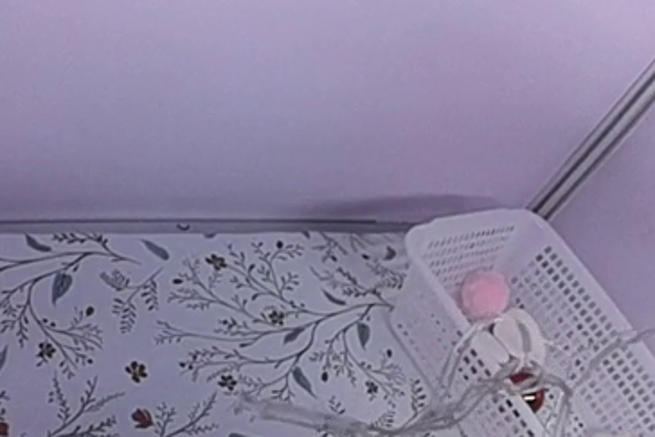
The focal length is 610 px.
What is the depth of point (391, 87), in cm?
56.5
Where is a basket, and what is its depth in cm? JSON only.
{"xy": [627, 401], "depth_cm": 63.7}
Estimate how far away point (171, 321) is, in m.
0.49
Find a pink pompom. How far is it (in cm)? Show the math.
Pixel: (483, 297)
Opposite edges: (484, 272), (484, 319)
Span in the image = 319 - 272 = 47 px
Real span ~ 5.1 cm
Depth = focal length * real span / span in the image = 610 * 5.1 / 47 = 66.2 cm
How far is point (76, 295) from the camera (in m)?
0.46
